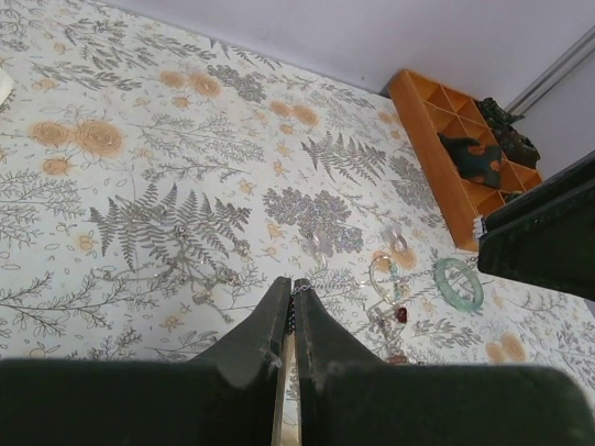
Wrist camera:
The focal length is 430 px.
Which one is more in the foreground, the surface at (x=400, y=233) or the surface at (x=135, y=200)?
The surface at (x=135, y=200)
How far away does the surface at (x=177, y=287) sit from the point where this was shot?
About 14.3 inches
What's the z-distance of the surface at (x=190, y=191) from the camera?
About 16.9 inches
